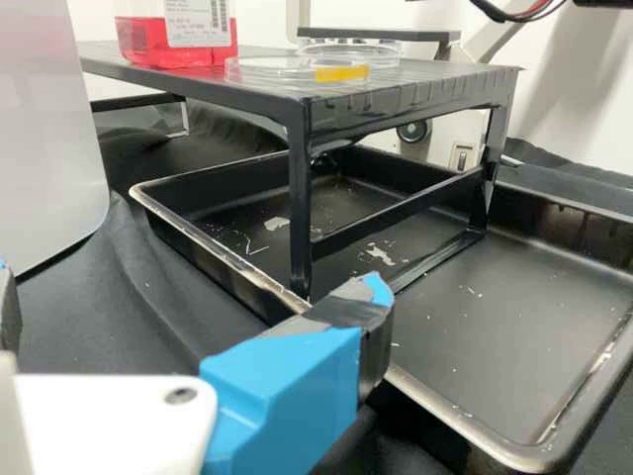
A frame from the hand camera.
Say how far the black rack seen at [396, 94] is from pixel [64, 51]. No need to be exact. Approximately 263 millimetres.
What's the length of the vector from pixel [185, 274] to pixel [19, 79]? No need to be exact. approx 182 millimetres
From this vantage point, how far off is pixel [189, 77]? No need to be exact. I'd estimate 286 millimetres.
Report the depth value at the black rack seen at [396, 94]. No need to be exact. Roughly 258 millimetres.
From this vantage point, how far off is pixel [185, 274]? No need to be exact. 367 millimetres or so.
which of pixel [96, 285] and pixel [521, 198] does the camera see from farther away It would be pixel [521, 198].
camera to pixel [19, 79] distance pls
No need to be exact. Its depth is about 319 millimetres.
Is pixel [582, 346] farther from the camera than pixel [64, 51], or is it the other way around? Pixel [64, 51] sits farther back.
